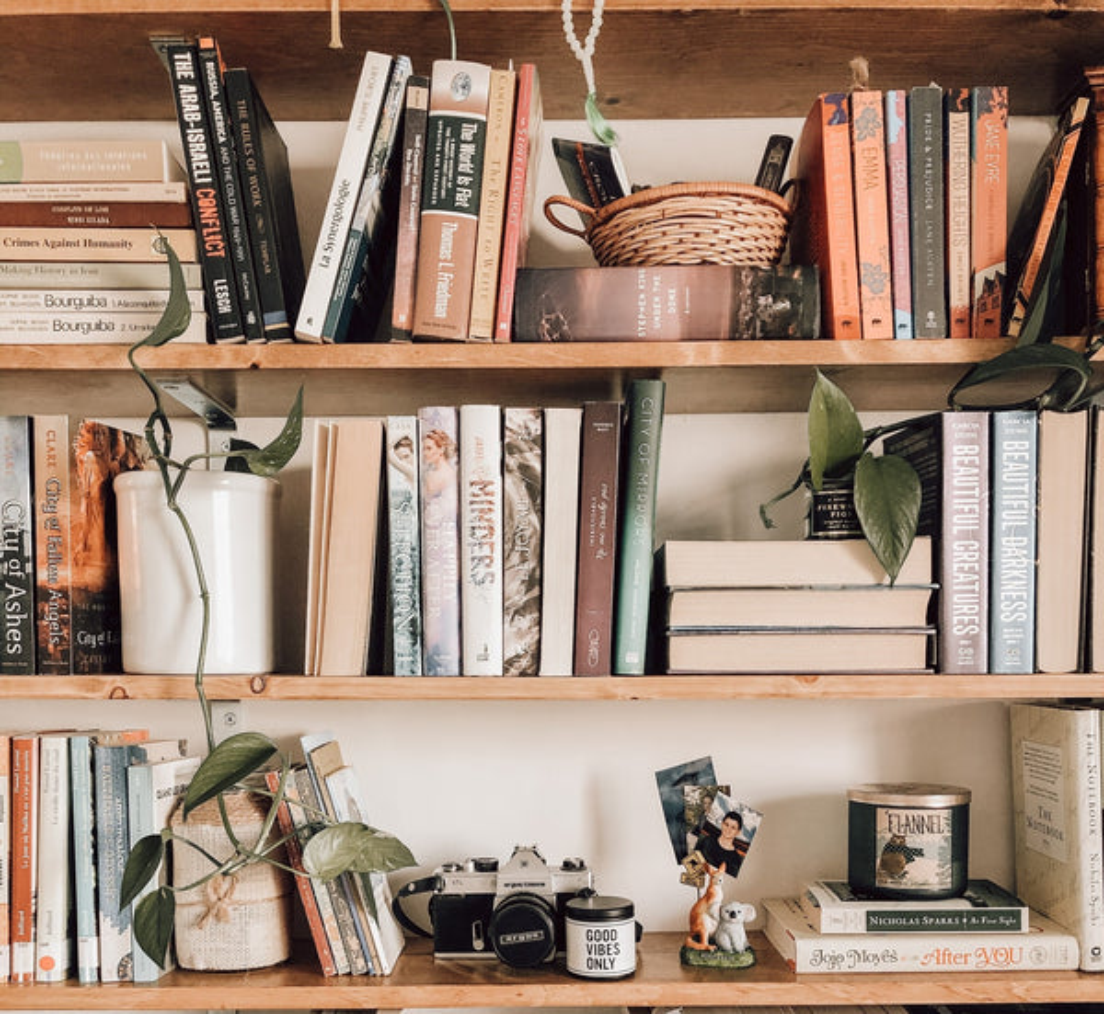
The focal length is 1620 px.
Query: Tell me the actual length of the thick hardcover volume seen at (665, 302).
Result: 0.8 feet
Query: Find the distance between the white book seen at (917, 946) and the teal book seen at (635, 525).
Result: 1.3 feet
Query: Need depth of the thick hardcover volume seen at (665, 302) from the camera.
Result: 4.1 feet
